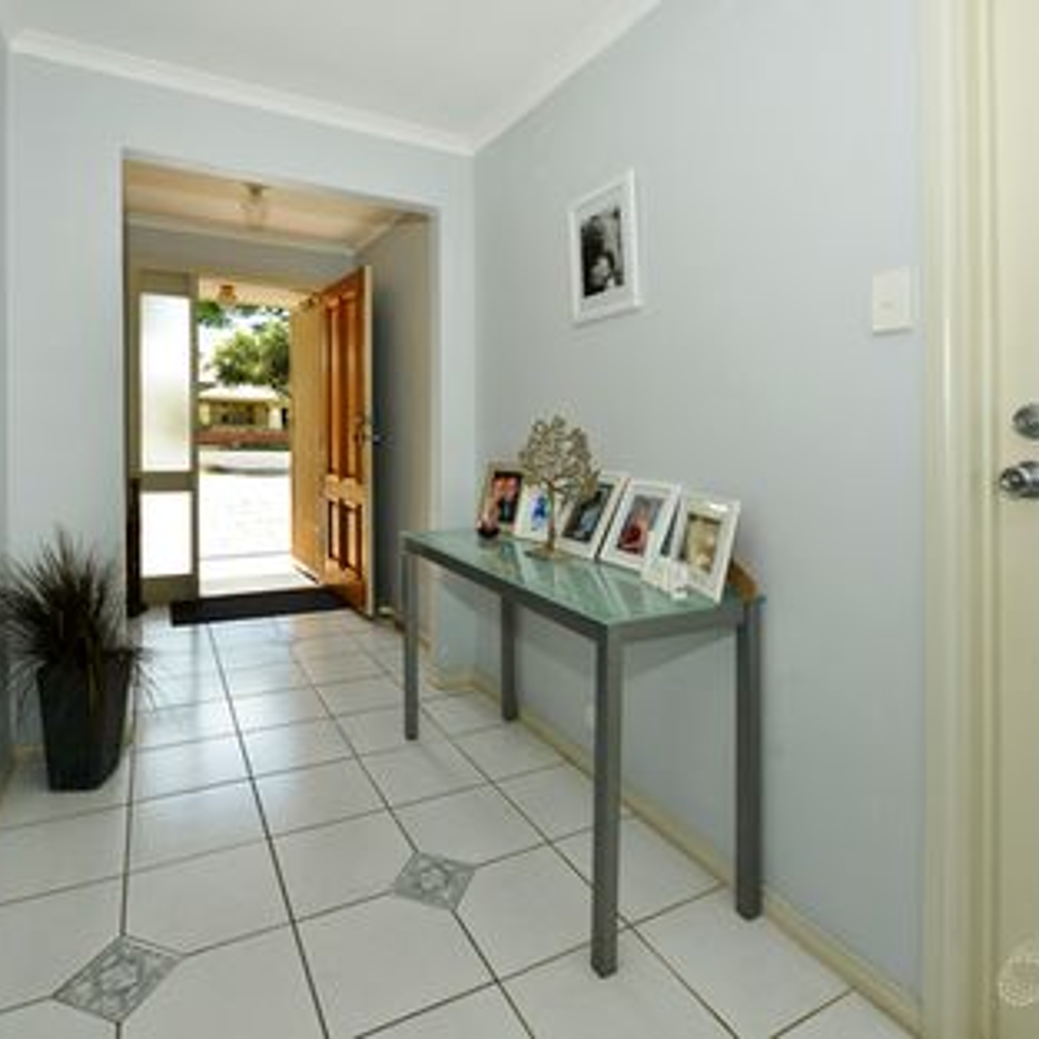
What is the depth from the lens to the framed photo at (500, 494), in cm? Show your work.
Opposite edges: (506, 463), (490, 535)
Actual size across the view ~ 28.5 cm
Size in pixels = sqrt((506 - 490)**2 + (535 - 463)**2) = 74 px
Focal length ~ 610 px
Distance from the camera = focal length * actual size / size in pixels = 610 * 28.5 / 74 = 234.9 cm
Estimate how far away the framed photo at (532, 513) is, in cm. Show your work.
Opposite edges: (539, 484), (529, 541)
Actual size across the view ~ 20.9 cm
Size in pixels = sqrt((539 - 529)**2 + (541 - 484)**2) = 58 px
Distance from the camera = focal length * actual size / size in pixels = 610 * 20.9 / 58 = 219.8 cm
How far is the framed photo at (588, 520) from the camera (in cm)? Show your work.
Opposite edges: (606, 472), (574, 554)
Actual size across the view ~ 28.5 cm
Size in pixels = sqrt((606 - 574)**2 + (554 - 472)**2) = 88 px
Distance from the camera = focal length * actual size / size in pixels = 610 * 28.5 / 88 = 197.6 cm
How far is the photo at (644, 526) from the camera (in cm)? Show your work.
Opposite edges: (658, 481), (622, 567)
Actual size across the view ~ 27.5 cm
Size in pixels = sqrt((658 - 622)**2 + (567 - 481)**2) = 93 px
Distance from the camera = focal length * actual size / size in pixels = 610 * 27.5 / 93 = 180.4 cm
